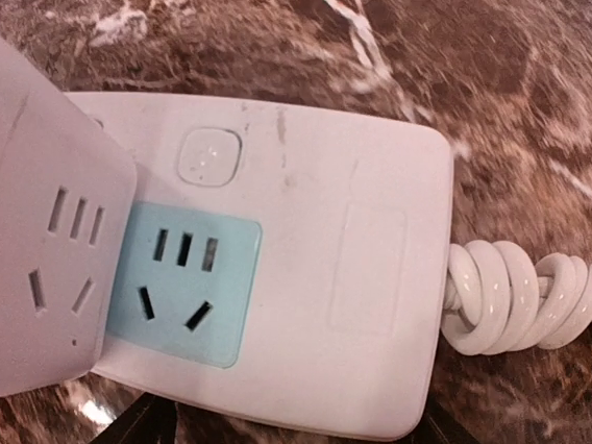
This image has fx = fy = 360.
Question: Depth reading at the surface at [455, 176]? No need to be exact.
Answer: around 11 cm

Question: How far back from the lens is the pale blue socket panel at [179, 287]? No need to be exact.
Answer: around 7 cm

Question: How far from the surface at [88, 438] is the pale blue socket panel at [179, 287]? No need to be exact.
Answer: around 8 cm

Question: Check whether the distance from the camera to the surface at [302, 415] is below 3.9 cm. (Y/N)
Answer: N

Question: Determine whether the surface at [343, 147] is positioned at a distance of less than 3 cm from the camera. (Y/N)
Answer: N

